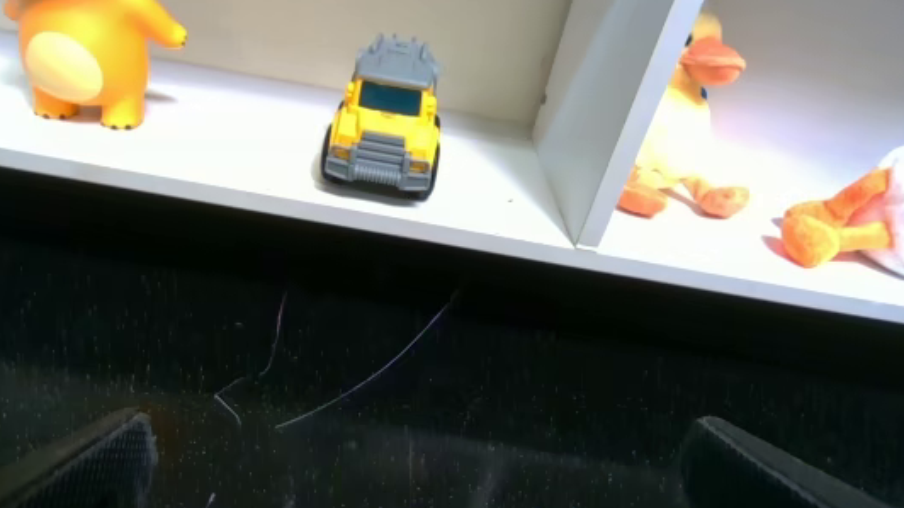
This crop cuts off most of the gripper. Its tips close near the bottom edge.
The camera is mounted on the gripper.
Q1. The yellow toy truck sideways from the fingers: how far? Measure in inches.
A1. left by 0.6in

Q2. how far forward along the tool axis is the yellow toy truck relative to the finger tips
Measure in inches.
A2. about 8.4in

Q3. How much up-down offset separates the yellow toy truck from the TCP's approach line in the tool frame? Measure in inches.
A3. up by 0.5in

